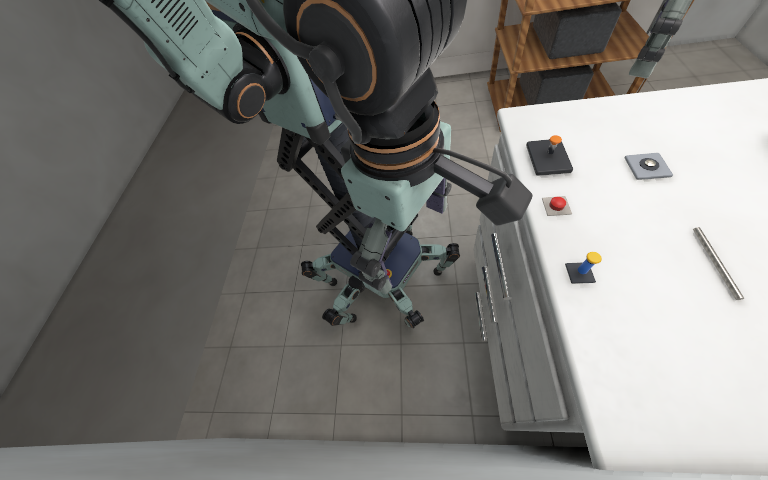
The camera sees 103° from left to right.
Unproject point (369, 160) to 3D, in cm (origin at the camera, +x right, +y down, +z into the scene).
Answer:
(-1.0, -5.3, 20.3)

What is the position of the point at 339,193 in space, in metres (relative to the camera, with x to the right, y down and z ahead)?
(-0.147, -0.153, 1.009)

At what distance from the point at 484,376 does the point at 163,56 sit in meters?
1.485

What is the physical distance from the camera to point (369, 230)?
0.266 metres

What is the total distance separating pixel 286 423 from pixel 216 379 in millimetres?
445

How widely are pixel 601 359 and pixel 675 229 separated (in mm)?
359

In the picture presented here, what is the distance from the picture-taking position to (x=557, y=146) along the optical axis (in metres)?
0.827

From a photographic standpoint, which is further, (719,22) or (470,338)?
(719,22)

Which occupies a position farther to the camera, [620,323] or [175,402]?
[175,402]

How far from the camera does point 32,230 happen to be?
1.831 metres

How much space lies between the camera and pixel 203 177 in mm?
2355

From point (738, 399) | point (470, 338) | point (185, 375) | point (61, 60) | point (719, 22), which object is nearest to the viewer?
point (738, 399)

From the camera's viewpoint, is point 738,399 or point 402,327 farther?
point 402,327

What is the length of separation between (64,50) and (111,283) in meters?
1.609

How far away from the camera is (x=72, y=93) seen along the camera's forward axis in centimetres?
209.0

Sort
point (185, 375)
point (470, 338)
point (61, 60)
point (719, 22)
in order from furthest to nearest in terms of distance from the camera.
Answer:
point (719, 22) → point (61, 60) → point (185, 375) → point (470, 338)

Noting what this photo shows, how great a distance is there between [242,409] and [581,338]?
1482 mm

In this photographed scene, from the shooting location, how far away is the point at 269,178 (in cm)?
224.2

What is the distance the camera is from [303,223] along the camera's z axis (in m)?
1.975

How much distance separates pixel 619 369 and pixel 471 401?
90.2cm

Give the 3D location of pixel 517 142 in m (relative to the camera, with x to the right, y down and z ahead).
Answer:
(0.382, -0.279, 0.877)

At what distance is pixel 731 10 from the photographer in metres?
2.160

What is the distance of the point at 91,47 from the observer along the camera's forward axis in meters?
2.233
